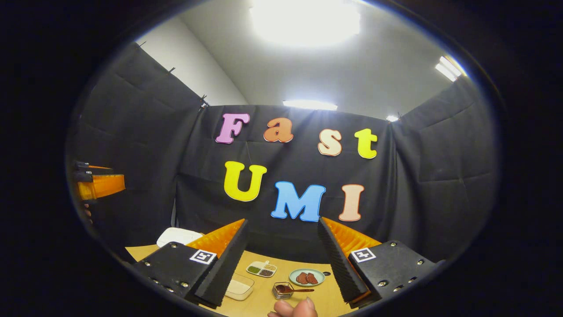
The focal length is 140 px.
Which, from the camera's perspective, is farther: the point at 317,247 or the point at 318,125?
the point at 318,125

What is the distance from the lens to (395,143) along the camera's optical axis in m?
0.925

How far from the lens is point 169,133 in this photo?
90.9 cm

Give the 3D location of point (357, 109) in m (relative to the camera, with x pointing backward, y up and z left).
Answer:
(-2.613, 1.270, -1.619)

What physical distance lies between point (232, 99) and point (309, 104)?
5.274 ft

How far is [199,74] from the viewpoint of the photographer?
159.3 cm

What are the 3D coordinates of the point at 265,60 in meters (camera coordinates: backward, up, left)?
(-1.773, 1.898, 0.307)

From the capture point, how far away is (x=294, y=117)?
110.9 centimetres

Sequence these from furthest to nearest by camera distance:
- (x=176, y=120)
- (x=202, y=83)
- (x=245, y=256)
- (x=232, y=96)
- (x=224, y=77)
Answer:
1. (x=232, y=96)
2. (x=224, y=77)
3. (x=202, y=83)
4. (x=176, y=120)
5. (x=245, y=256)

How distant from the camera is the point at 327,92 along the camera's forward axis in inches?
93.13

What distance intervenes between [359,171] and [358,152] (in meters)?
0.173

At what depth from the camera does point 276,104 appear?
3.112 m

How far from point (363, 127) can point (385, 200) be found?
0.695 meters

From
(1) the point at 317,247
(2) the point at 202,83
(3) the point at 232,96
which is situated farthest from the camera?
(3) the point at 232,96

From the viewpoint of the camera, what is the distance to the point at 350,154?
981 mm

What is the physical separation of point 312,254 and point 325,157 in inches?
31.97

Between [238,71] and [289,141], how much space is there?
7.321 feet

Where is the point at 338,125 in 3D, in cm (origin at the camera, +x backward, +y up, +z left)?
(-106.8, 32.7, -44.6)

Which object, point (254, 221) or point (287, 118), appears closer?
point (254, 221)

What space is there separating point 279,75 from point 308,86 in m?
0.587

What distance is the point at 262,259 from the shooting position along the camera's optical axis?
69.6 cm

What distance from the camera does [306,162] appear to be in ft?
3.263

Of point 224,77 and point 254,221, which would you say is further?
point 224,77
